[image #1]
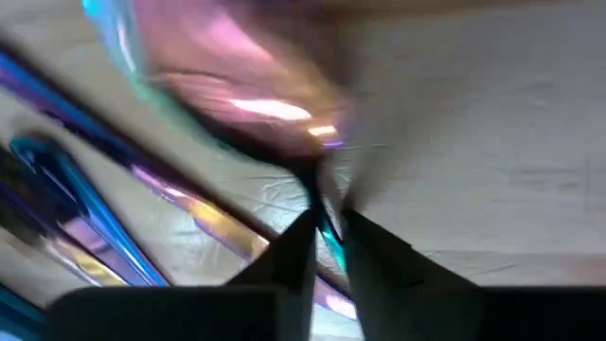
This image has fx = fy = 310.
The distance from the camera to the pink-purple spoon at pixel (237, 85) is three inches.
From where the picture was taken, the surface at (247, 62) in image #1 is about three inches away.
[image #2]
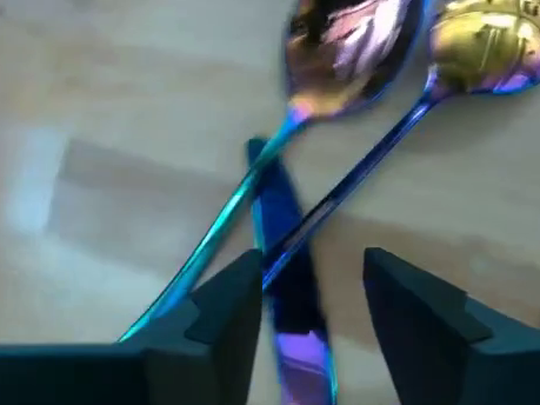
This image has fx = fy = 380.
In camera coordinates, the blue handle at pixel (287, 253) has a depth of five inches.
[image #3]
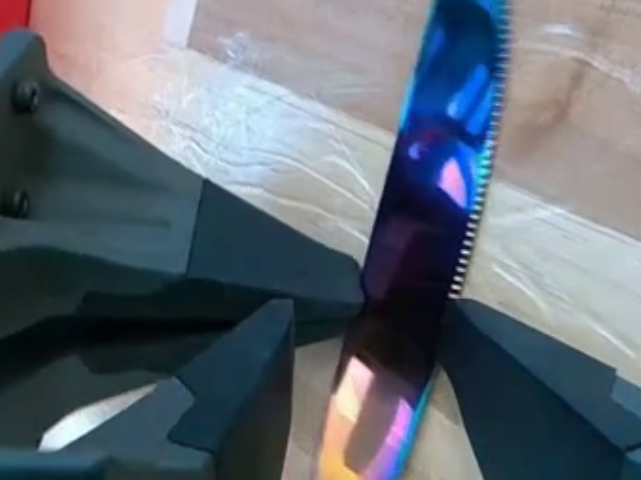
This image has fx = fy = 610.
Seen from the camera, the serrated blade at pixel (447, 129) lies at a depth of four inches.
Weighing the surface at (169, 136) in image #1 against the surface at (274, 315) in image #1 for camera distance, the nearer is the surface at (274, 315) in image #1.
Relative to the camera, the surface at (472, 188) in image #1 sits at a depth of three inches.
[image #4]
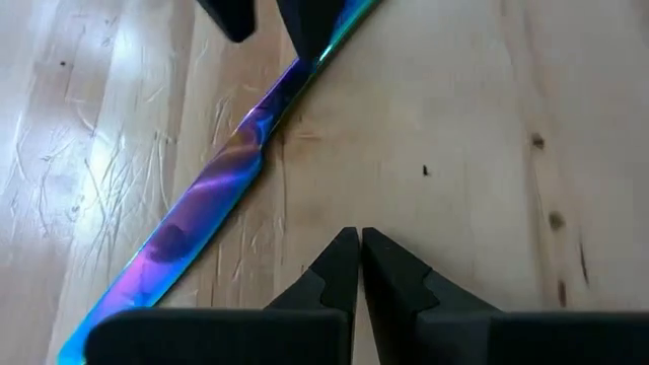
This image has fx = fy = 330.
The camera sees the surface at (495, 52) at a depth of four inches.
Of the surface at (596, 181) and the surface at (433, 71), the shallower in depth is the surface at (596, 181).
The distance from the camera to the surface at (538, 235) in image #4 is four inches.
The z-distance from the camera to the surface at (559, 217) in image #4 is four inches.
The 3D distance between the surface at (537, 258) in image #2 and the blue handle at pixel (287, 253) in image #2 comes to three inches.
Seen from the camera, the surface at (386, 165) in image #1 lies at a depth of three inches.
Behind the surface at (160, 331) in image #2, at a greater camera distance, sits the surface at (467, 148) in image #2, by three inches.
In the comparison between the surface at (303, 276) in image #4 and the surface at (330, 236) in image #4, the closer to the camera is the surface at (303, 276) in image #4.
